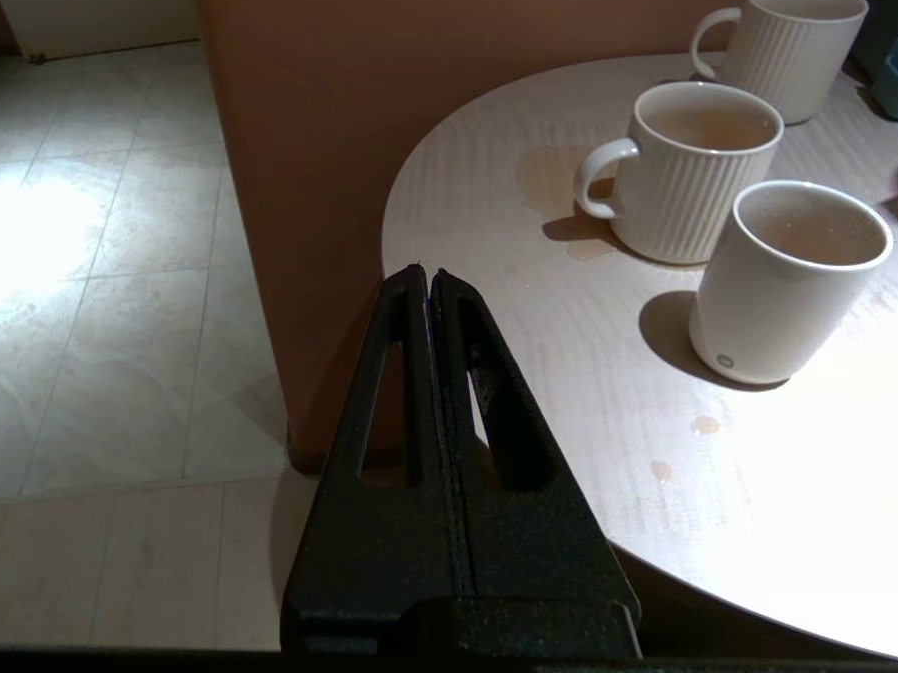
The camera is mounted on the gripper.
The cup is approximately 7.3 centimetres in width.
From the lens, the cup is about 32.4 centimetres away.
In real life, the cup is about 11.8 centimetres long.
